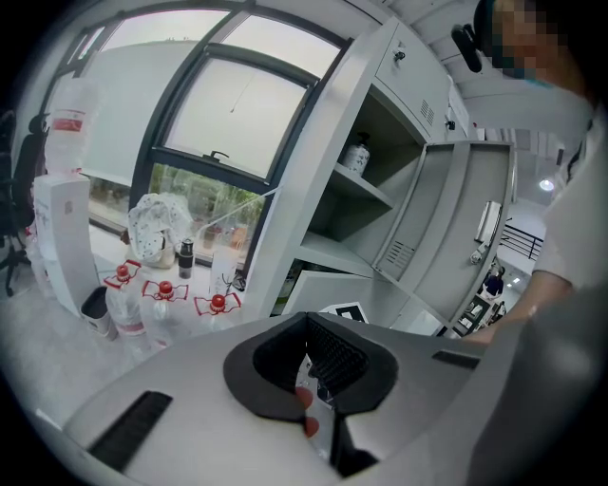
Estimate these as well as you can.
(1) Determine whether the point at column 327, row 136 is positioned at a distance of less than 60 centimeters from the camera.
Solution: yes
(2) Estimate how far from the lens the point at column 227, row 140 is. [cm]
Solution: roughly 70.8 centimeters
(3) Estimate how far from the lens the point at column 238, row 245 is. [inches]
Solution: roughly 38.5 inches
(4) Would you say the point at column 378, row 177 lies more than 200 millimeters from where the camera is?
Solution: yes
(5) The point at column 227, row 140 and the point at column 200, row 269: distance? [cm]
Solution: roughly 87.0 centimeters
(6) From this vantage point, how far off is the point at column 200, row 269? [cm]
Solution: roughly 86.1 centimeters
